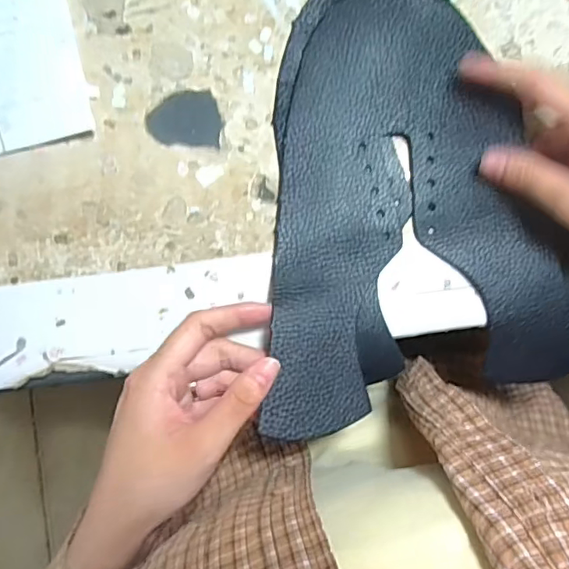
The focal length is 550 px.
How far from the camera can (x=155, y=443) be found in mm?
273

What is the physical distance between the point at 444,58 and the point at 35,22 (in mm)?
238

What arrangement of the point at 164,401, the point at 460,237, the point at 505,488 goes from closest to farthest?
the point at 505,488
the point at 164,401
the point at 460,237

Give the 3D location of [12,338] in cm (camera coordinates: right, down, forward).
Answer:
(-15.2, 3.1, 33.6)

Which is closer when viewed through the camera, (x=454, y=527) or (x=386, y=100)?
(x=454, y=527)

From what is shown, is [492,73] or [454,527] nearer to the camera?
[454,527]

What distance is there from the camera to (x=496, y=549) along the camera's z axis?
188mm

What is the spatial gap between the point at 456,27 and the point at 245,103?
0.438ft

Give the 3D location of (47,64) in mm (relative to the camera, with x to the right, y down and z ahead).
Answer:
(-132, -126, 337)

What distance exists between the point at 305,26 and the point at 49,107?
0.514 ft

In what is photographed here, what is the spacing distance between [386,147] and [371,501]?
202 mm

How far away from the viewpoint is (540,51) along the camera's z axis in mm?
328

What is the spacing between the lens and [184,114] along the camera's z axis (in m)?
0.338

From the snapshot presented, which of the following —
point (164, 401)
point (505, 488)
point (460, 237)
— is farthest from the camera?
point (460, 237)

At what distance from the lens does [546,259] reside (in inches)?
12.35

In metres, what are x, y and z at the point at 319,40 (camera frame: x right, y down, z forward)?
(0.023, -0.147, 0.330)

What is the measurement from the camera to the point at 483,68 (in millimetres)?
288

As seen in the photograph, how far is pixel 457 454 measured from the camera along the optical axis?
23.7cm

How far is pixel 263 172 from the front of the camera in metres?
0.334

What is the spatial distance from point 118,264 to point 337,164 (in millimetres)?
142

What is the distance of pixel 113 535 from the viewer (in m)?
0.271

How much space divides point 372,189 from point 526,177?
3.53 inches

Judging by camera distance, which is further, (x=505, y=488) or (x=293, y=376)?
(x=293, y=376)
